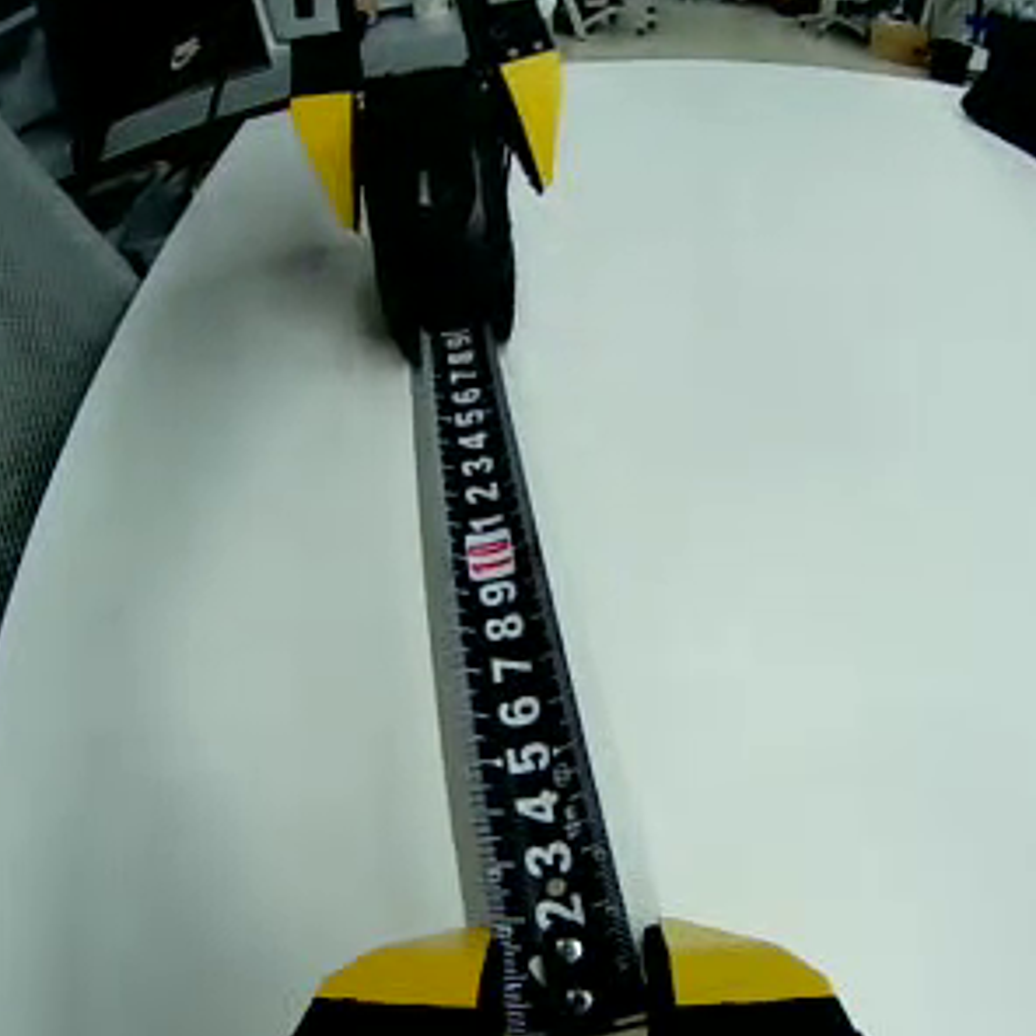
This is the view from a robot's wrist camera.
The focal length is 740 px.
The tape measure — depth? Round it. 14 centimeters
Determine whether the tape measure is narrower than 4 centimeters. Return a boolean. True
